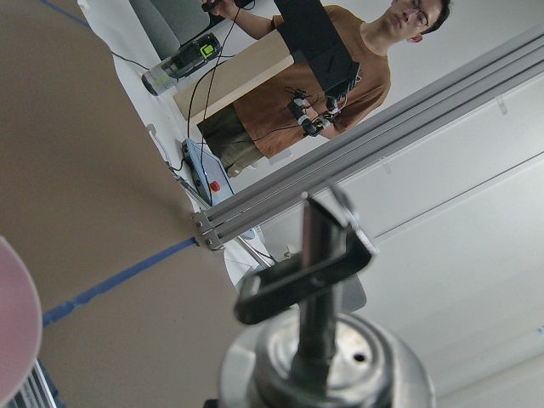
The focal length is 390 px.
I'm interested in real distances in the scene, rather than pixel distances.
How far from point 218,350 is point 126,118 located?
0.373 meters

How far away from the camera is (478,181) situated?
7.816 ft

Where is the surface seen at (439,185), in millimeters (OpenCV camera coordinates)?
(1020, -105, 2418)

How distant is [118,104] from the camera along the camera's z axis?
610 millimetres

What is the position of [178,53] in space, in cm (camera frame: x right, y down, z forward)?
(-25.6, -40.1, 106.0)

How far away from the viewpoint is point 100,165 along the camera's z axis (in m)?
0.478

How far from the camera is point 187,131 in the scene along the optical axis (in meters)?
1.237

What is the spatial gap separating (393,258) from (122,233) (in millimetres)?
2273

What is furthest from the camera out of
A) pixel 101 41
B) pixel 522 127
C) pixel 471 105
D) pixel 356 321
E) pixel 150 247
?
pixel 522 127

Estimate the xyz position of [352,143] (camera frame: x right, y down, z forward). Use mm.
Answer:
(118, -88, 584)

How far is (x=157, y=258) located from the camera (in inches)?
19.19

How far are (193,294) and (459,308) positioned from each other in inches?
93.55

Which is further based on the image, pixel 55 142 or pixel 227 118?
pixel 227 118

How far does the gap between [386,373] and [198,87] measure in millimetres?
1205

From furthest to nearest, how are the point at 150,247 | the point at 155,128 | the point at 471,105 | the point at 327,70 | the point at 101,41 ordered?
the point at 327,70, the point at 155,128, the point at 101,41, the point at 471,105, the point at 150,247

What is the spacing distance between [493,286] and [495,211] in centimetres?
46.8

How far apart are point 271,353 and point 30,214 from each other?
0.264m

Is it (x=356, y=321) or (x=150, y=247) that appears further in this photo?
(x=150, y=247)

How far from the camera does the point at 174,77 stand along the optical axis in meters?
1.085

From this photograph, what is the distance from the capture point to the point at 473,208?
7.873 feet

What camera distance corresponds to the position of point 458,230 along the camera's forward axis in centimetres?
242.1

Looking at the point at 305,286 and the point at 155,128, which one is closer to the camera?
the point at 305,286

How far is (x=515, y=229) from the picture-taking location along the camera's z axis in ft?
7.776
